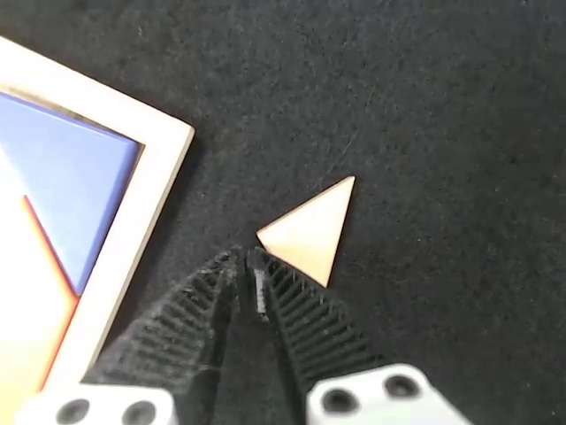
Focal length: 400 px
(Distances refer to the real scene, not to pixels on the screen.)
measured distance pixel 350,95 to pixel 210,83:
5 centimetres
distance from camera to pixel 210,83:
13 centimetres
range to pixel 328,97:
13 centimetres
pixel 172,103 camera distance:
13 centimetres
